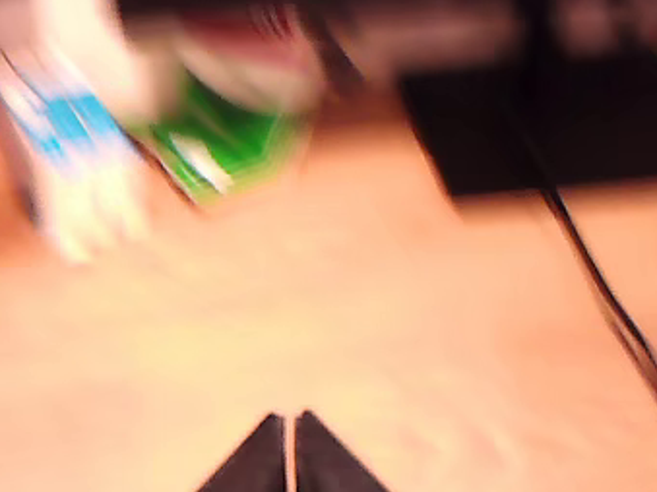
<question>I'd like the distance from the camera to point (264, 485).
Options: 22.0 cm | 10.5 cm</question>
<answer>10.5 cm</answer>
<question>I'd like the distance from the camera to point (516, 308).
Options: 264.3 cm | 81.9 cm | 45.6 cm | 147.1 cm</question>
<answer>45.6 cm</answer>
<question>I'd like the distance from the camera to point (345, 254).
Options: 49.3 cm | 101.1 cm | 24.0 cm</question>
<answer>49.3 cm</answer>
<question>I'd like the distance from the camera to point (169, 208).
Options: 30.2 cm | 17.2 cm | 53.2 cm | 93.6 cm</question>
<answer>53.2 cm</answer>
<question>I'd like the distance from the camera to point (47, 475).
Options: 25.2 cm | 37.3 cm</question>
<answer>37.3 cm</answer>
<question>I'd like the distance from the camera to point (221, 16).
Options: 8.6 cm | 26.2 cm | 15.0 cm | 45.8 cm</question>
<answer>45.8 cm</answer>
